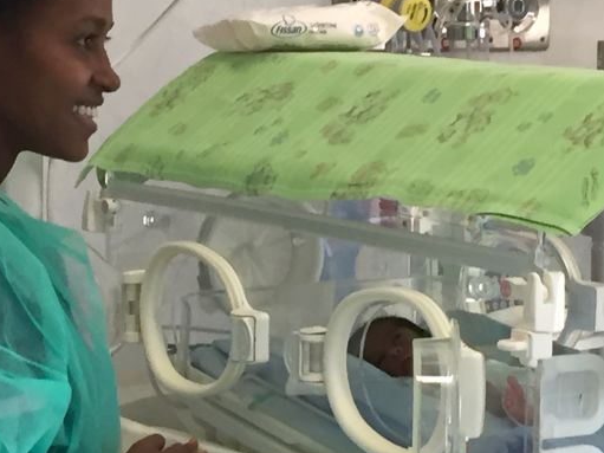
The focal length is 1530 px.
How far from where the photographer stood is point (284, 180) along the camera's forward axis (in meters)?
1.45

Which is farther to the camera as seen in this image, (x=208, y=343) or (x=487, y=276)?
(x=208, y=343)

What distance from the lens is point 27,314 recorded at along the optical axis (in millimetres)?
1276

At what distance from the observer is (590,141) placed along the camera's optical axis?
1.26 meters

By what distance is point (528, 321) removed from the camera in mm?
1224

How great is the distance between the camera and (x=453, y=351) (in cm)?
129

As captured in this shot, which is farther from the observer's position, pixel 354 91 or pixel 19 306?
pixel 354 91

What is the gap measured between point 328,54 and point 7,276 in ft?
1.69

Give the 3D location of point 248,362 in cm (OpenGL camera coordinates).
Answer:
(-5, -13, -151)

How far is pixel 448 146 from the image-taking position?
1.36 metres

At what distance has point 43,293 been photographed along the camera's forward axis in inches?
50.9

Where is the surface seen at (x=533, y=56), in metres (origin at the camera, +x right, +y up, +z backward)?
(0.38, 0.28, -2.58)

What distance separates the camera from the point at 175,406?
1.64 meters

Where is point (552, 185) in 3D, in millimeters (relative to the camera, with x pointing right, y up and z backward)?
(197, 32, -1219)

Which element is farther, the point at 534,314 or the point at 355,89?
the point at 355,89

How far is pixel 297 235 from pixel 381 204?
17cm

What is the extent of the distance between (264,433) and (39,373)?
33cm

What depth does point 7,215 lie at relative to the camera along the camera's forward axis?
134cm

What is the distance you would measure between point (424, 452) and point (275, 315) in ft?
1.02

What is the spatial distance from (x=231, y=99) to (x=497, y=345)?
504 millimetres

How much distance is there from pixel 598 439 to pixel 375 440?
0.20 meters
